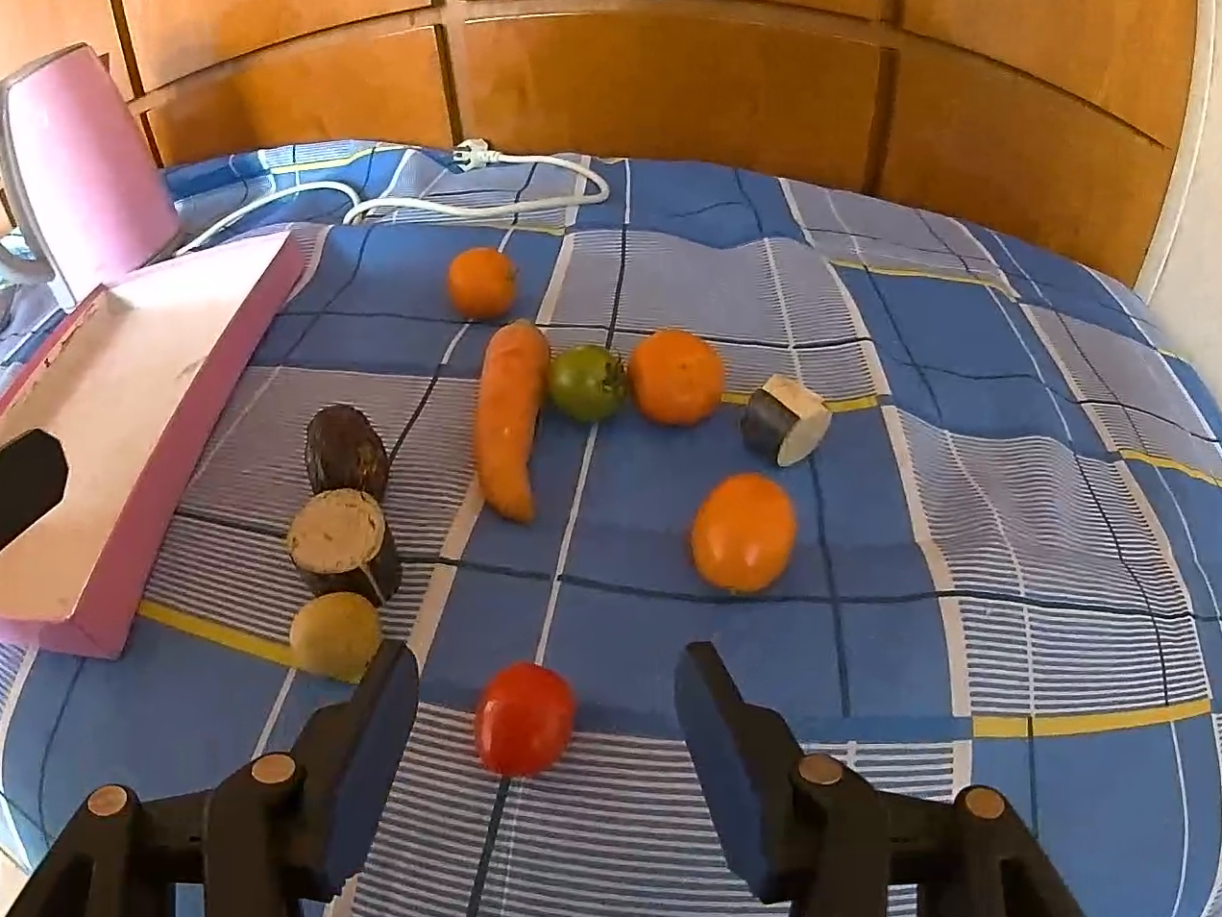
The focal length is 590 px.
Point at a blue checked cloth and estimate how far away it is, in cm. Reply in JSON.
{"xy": [1045, 589], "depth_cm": 16.1}
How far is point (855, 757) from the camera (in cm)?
13.9
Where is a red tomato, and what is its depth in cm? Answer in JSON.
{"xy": [522, 724], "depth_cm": 14.2}
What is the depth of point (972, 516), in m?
0.190
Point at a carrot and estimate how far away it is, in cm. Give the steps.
Position in the image: (511, 385)
Edge pixels: (475, 416), (535, 422)
Size in pixels = √((535 - 475)² + (422 - 416)²) = 60 px
Actual size ≈ 2.4 cm
Depth = focal length · actual size / size in pixels = 590 · 2.4 / 60 = 23.6 cm
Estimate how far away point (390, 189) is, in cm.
43.7
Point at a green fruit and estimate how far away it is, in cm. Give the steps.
Position in the image: (586, 382)
Edge pixels: (548, 383), (625, 383)
Size in pixels = 625 - 548 = 77 px
Actual size ≈ 3.1 cm
Depth = focal length · actual size / size in pixels = 590 · 3.1 / 77 = 23.8 cm
